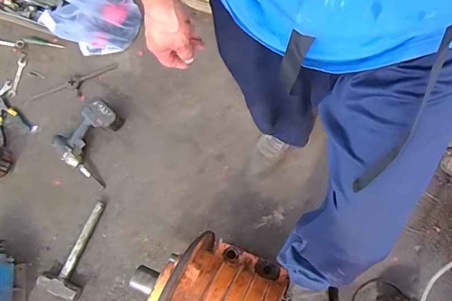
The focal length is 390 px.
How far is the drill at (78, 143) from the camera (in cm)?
136.3
